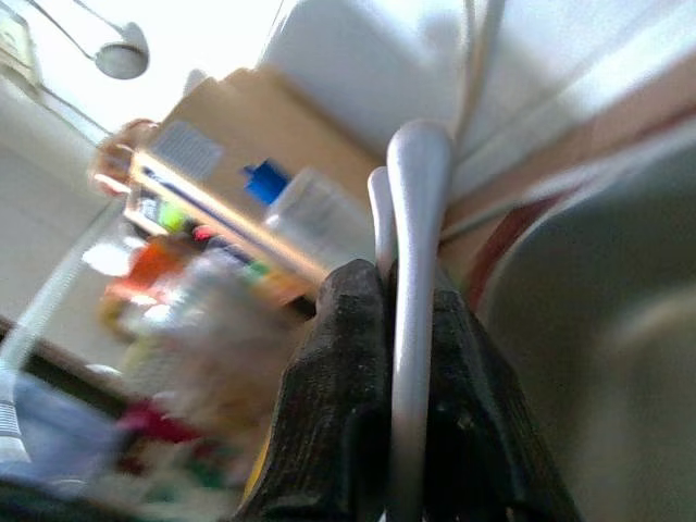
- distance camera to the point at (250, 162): 39.0 cm
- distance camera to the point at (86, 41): 57.0 cm
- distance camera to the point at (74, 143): 80.8 cm
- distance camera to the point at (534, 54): 34.6 cm
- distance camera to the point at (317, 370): 6.1 cm
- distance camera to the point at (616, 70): 33.0 cm
